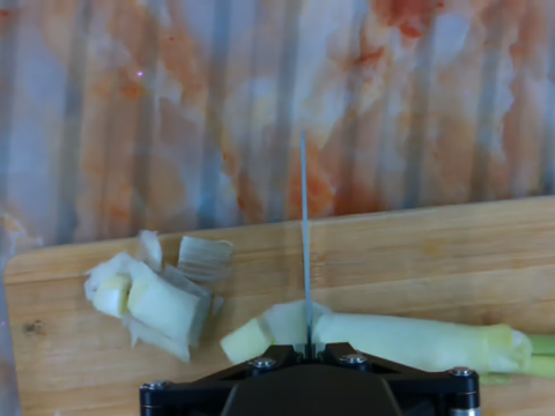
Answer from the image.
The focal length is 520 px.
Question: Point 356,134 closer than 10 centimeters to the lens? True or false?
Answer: false

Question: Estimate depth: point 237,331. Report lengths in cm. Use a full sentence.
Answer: Point 237,331 appears at a camera distance of 29.0 centimeters.

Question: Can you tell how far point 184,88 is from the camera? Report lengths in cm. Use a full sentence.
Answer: The distance between the lens and point 184,88 is 31.2 centimeters.

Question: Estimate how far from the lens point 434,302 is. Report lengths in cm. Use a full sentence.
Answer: Point 434,302 has a depth from the camera of 29.3 centimeters.

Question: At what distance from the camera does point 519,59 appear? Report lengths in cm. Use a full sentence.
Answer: Relative to the camera, point 519,59 sits at a depth of 30.6 centimeters.

